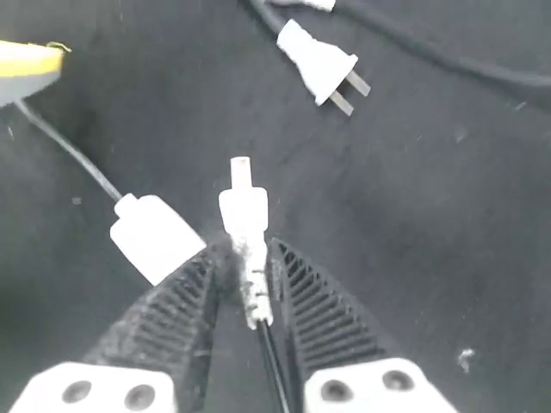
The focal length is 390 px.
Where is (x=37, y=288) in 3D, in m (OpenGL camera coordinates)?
(-0.124, -0.047, -0.208)

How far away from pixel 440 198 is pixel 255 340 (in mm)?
127

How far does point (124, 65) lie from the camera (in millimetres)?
196

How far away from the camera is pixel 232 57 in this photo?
0.198 meters

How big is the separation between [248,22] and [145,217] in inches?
4.28

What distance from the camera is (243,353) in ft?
0.709

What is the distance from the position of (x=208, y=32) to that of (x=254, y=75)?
0.031 metres

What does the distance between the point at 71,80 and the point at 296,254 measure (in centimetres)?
15.1

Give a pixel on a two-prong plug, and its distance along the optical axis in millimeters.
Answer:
[317, 64], 189 millimeters

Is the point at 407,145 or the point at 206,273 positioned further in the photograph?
the point at 407,145

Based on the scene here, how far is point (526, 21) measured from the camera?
0.658ft

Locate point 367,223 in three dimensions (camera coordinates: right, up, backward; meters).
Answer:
(0.052, -0.012, -0.211)

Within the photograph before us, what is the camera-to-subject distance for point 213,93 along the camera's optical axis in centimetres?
20.0

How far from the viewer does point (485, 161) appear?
209 mm

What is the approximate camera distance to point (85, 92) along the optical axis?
0.197 m

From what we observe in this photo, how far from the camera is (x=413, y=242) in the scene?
21.3cm

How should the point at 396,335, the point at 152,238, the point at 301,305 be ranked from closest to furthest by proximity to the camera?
the point at 301,305
the point at 152,238
the point at 396,335

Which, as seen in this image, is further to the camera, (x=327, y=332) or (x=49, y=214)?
(x=49, y=214)
